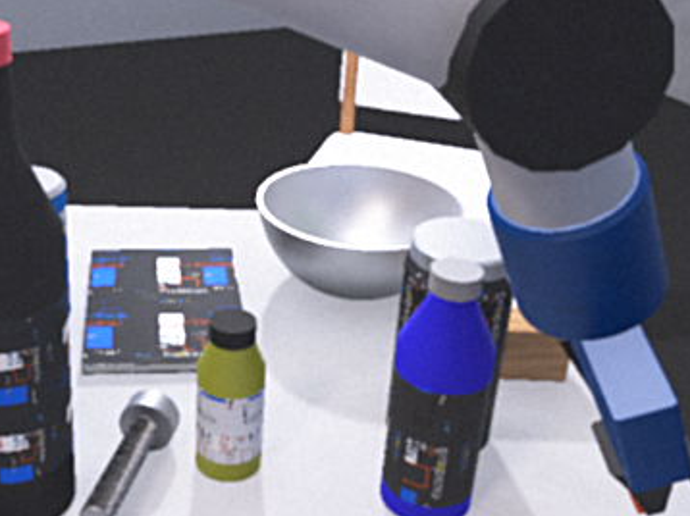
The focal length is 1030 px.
- Find the depth of the book at column 155, row 309. (in cm)
- approximately 83.5 centimetres
- Estimate depth: point column 342, row 255. (in cm)
- approximately 82.0 centimetres
- camera to point column 424, row 451 distance pls
(in cm)
- approximately 62.6 centimetres
- Which of point column 376, row 170 and point column 95, row 309 is at the greater distance from the camera?
- point column 376, row 170
- How far back from the lens is point column 677, row 476 (cm)?
- approximately 44.2 centimetres
- distance from the book at column 155, row 309 to point column 282, row 274 (cm)?
- approximately 13.7 centimetres
